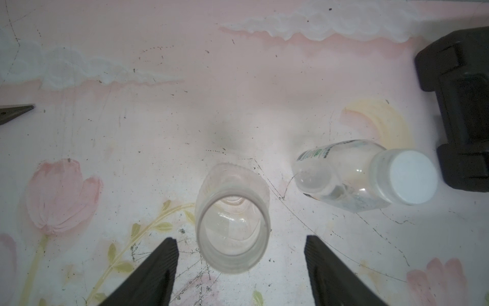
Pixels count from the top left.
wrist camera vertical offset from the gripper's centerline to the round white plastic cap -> Up: 0.6 in.
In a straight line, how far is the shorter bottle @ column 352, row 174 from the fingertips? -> 4.7 in.
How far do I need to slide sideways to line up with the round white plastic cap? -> Right: 5.0 in.
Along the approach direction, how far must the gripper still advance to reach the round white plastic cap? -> 1.6 in.
